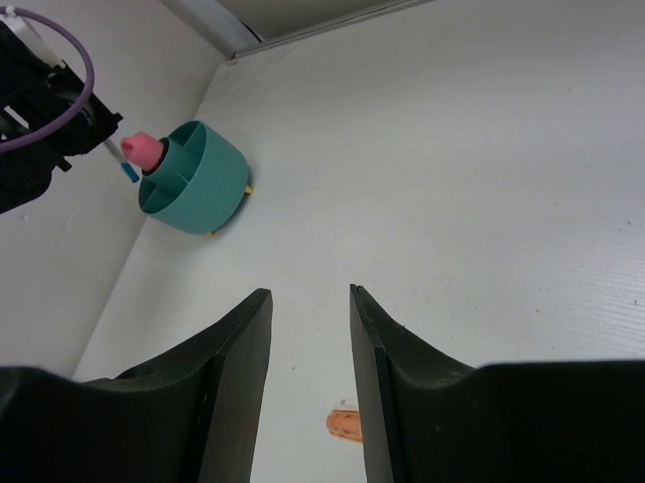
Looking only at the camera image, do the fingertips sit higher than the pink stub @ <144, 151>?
no
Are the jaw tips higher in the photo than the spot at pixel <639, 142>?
no
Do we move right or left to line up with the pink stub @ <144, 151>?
left
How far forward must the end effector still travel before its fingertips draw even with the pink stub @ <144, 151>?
32.5 cm
